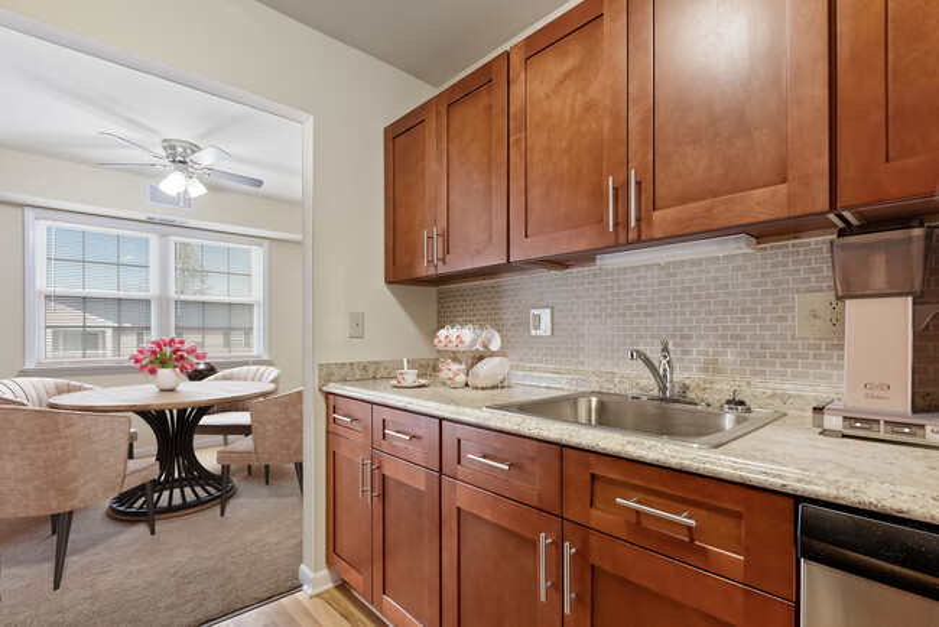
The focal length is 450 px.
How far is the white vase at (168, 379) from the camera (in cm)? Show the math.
Endpoints: (152, 379), (183, 379)
Physical span: about 21.2 cm
Span in the image = 183 - 152 = 31 px
Depth = focal length * physical span / span in the image = 450 * 21.2 / 31 = 307.7 cm
